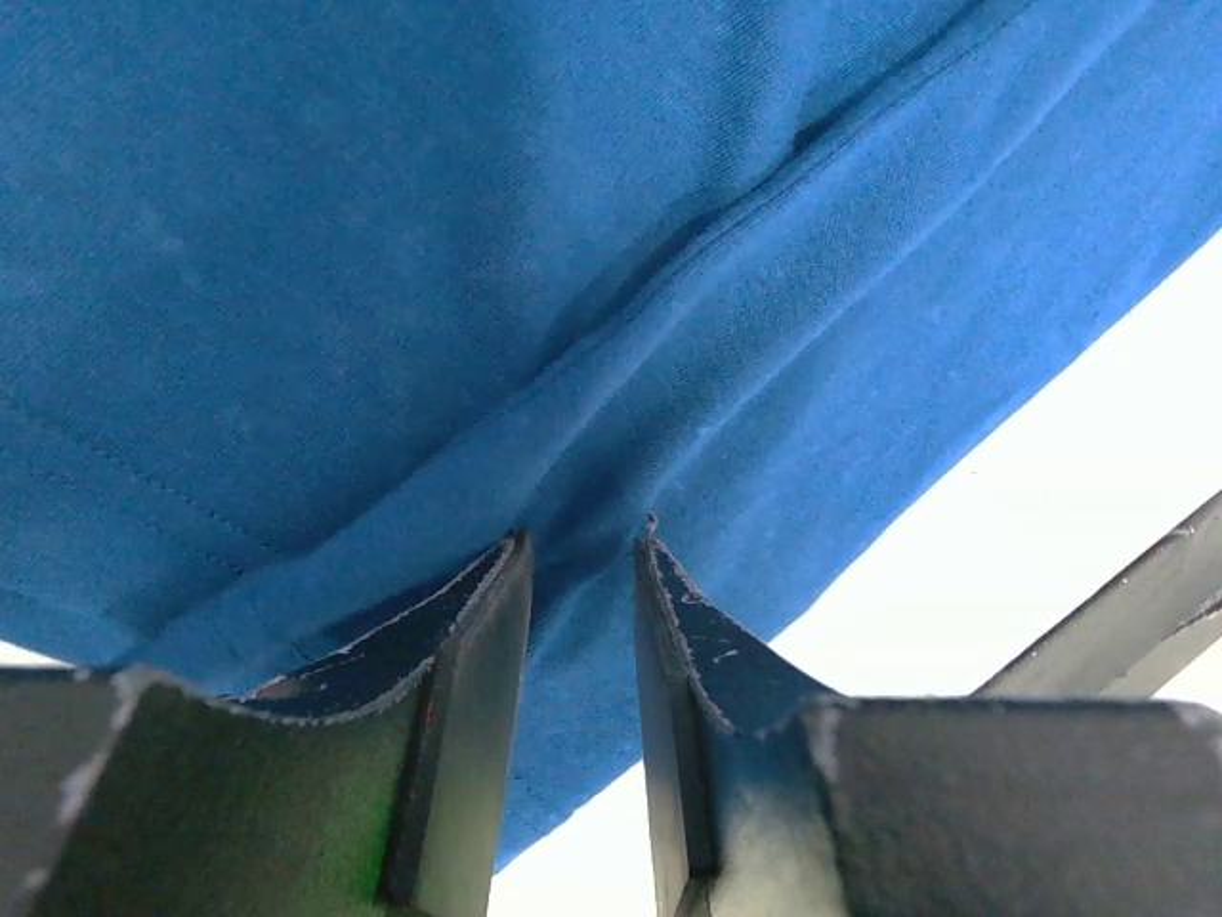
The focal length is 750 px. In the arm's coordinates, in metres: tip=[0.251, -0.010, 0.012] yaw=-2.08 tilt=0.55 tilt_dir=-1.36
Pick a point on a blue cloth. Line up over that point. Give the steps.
Blue cloth: pixel (379, 285)
Where the gripper would land: (571, 541)
Offset right in the image ≈ -0.030 m
Offset up in the image ≈ 0.054 m
Image right, in the arm's axes = (cos(yaw), sin(yaw)) = (cos(-2.08), sin(-2.08)) = (-0.487, -0.873)
Image up, in the arm's axes = (-sin(yaw), cos(yaw)) = (0.873, -0.487)
Move = offset right × image right + offset up × image up = -0.030 × (-0.487, -0.873) + 0.054 × (0.873, -0.487) = (0.062, 0.000) m
New position = tip + move = (0.251, -0.010) + (0.062, 0.000) = (0.313, -0.010) m
Distance to move = √(0.062² + 0.000²) = 0.062 m
Already lined up (within 0.02 m)? 0.062 ≥ 0.02, so no
